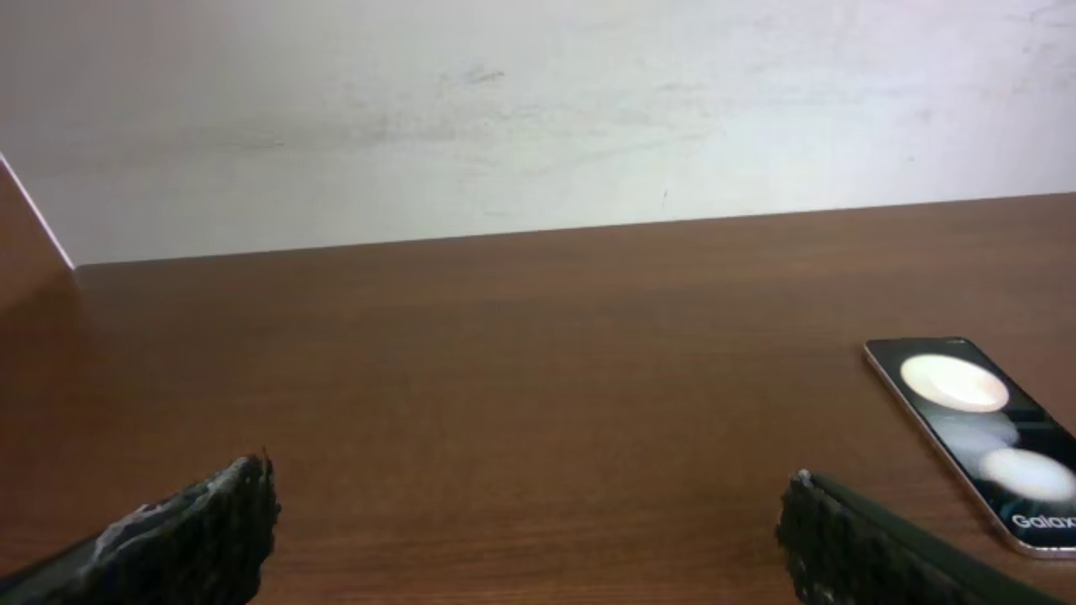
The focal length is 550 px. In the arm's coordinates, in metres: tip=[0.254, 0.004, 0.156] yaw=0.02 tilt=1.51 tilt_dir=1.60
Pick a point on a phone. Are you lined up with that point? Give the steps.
Phone: at (1006, 446)
Where the gripper would land if it went straight down: below the image
Gap right in the image ≈ 0.244 m
Gap up in the image ≈ 0.154 m
Image right, in the arm's axes = (cos(yaw), sin(yaw)) = (cos(0.02), sin(0.02)) = (1.000, 0.020)
Image up, in the arm's axes = (-sin(yaw), cos(yaw)) = (-0.020, 1.000)
Move = gap right * image right + gap up * image up = 0.244 * (1.000, 0.020) + 0.154 * (-0.020, 1.000) = (0.241, 0.159) m
Goal = tip + move = (0.254, 0.004) + (0.241, 0.159) = (0.495, 0.163) m
Length of the move = sqrt(0.241^2 + 0.159^2) = 0.289 m
Lined up (within 0.02 m)? 0.289 >= 0.02, so no
